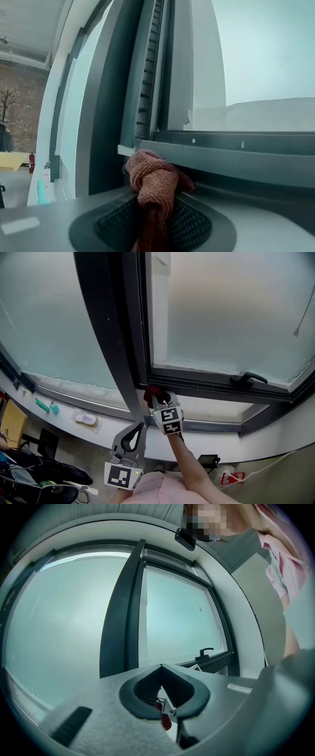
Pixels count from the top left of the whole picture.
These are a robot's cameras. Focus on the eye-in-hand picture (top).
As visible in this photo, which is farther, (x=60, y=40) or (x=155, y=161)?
(x=60, y=40)

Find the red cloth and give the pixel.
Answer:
[145,249]

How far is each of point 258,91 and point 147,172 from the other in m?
0.145

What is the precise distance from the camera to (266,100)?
4.40 inches

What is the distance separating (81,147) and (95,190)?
59 mm

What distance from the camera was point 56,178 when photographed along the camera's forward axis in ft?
4.379

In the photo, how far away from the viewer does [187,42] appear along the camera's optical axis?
17.3 centimetres

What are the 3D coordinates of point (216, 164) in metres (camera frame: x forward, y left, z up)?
(0.067, -0.034, -0.022)

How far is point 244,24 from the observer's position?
5.07 inches

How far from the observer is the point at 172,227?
3.20 inches

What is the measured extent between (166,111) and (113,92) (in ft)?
0.215

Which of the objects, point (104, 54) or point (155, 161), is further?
point (104, 54)

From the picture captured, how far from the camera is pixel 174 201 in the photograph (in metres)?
0.082

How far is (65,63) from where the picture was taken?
2100 mm

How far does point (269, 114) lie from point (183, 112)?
0.100m

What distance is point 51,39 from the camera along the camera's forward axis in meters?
1.770

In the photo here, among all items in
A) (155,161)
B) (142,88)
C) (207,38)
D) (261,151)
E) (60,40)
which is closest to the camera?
(261,151)

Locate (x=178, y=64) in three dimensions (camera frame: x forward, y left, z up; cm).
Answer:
(15.5, -2.8, 8.0)
